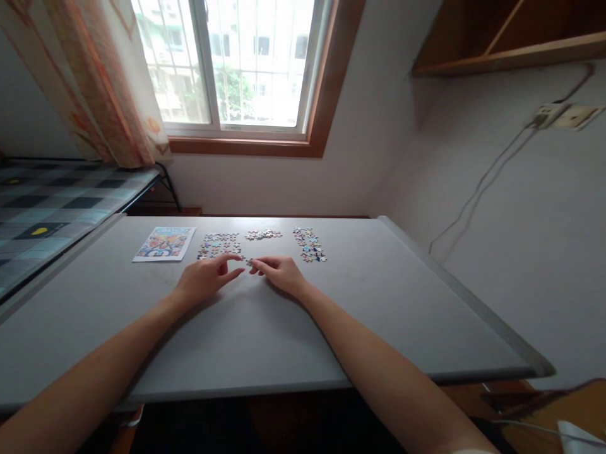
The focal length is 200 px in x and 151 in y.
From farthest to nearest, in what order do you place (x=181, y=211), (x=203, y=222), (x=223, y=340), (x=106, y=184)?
(x=181, y=211), (x=106, y=184), (x=203, y=222), (x=223, y=340)

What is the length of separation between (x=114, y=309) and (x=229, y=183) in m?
1.108

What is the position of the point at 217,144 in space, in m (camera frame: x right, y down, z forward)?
(-0.485, -0.619, 1.076)

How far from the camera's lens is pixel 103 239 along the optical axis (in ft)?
1.393

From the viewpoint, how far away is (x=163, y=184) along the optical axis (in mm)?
1047

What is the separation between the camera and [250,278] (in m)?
0.398

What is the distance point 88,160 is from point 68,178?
0.225 m

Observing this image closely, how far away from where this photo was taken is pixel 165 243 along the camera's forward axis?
447 millimetres

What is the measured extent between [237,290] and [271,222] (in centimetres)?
28.8

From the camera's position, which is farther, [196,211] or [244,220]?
[196,211]

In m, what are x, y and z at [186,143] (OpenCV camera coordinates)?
(-0.641, -0.611, 1.019)

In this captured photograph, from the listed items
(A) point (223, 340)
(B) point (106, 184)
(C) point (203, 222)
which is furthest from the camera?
(B) point (106, 184)

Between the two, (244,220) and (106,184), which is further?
(106,184)

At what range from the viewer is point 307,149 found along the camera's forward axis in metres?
1.174

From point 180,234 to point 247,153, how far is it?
2.943 ft

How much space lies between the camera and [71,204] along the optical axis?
0.661 meters

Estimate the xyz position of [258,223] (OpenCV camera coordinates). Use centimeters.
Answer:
(-13.4, -1.5, 57.5)

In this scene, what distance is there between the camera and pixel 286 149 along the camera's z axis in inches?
45.68

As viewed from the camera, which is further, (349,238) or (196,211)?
(196,211)

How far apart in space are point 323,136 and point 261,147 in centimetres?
35.1

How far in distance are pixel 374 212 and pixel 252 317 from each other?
127.5cm

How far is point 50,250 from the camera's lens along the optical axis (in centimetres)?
45.7

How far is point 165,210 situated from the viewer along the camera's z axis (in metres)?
1.196
